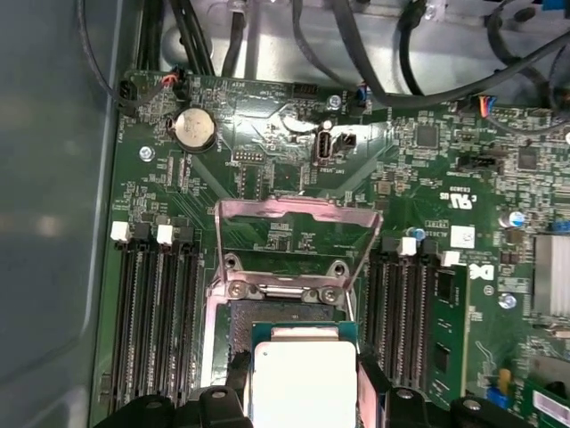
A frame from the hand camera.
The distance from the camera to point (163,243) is 16.7 centimetres.
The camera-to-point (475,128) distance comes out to 19.3 centimetres.
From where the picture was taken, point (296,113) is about 18.7 centimetres away.
